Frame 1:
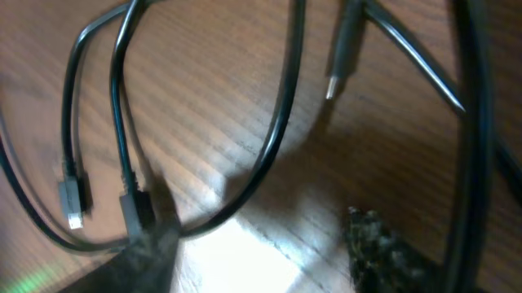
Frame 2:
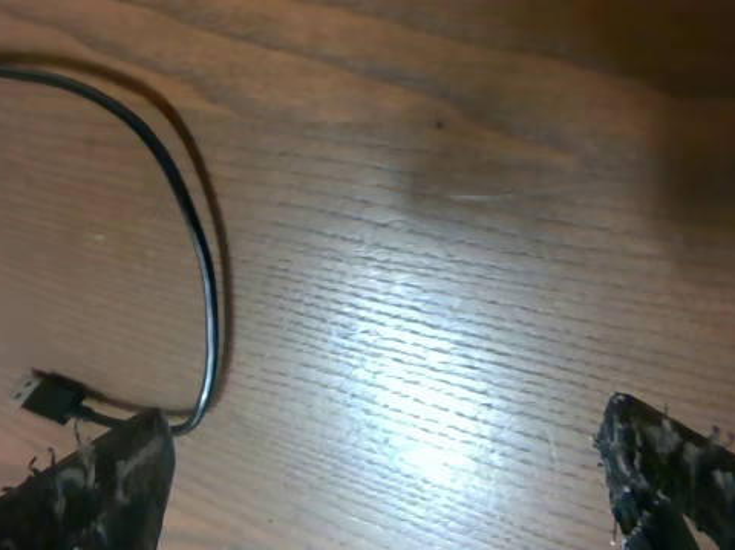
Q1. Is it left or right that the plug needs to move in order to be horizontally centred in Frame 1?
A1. Right

